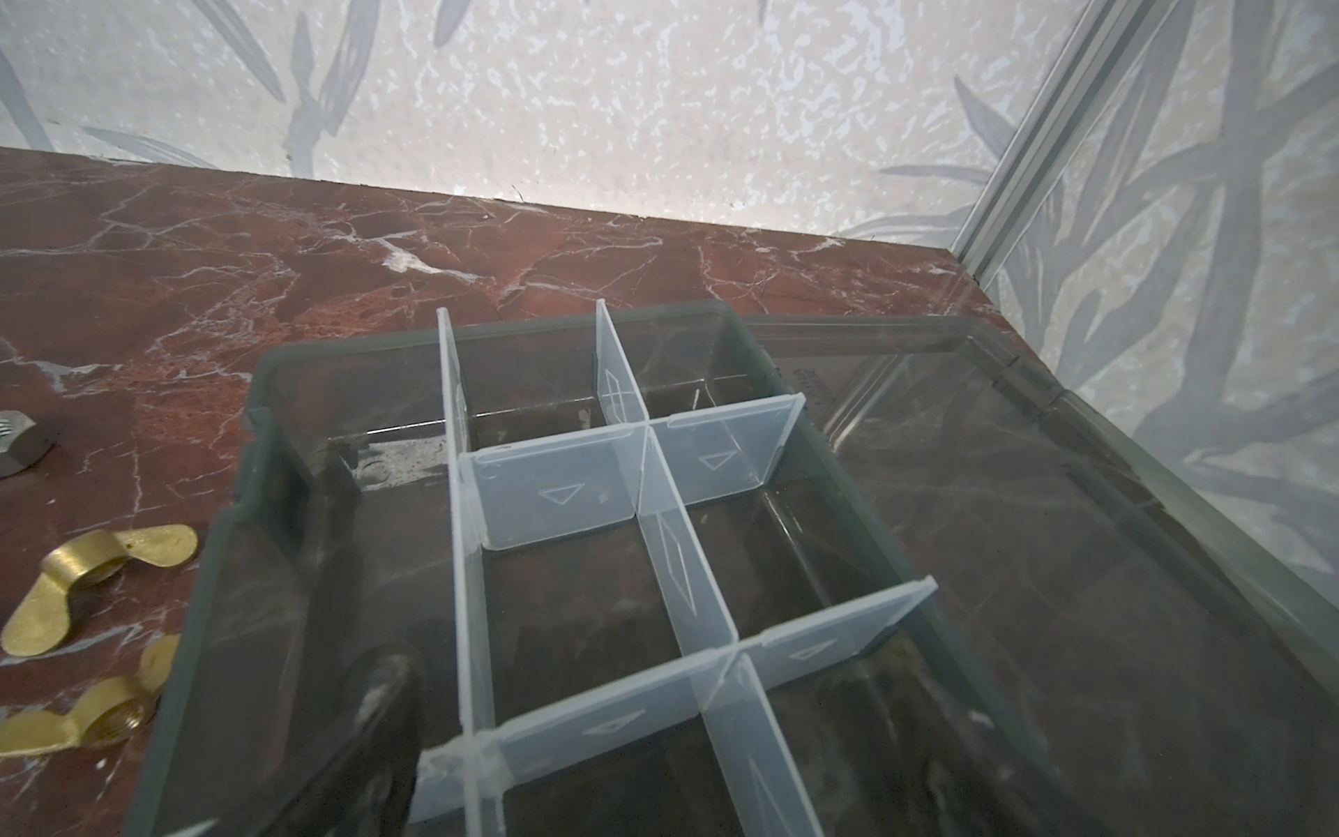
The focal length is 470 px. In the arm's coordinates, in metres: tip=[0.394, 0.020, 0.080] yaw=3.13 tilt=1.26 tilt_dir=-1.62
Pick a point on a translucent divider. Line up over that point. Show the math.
Translucent divider: pixel (722, 446)
Going straight down, the gripper lands at: (624, 778)
Offset right in the image ≈ 0.033 m
Offset up in the image ≈ 0.093 m
Image right, in the arm's axes = (cos(yaw), sin(yaw)) = (cos(3.13), sin(3.13)) = (-1.000, 0.012)
Image up, in the arm's axes = (-sin(yaw), cos(yaw)) = (-0.012, -1.000)
Move = offset right × image right + offset up × image up = 0.033 × (-1.000, 0.012) + 0.093 × (-0.012, -1.000) = (-0.034, -0.093) m
Target = tip + move = (0.394, 0.020) + (-0.034, -0.093) = (0.360, -0.073) m
Distance to move = √((-0.034)² + (-0.093)²) = 0.099 m
Lined up already (within 0.02 m)? 0.099 ≥ 0.02, so no
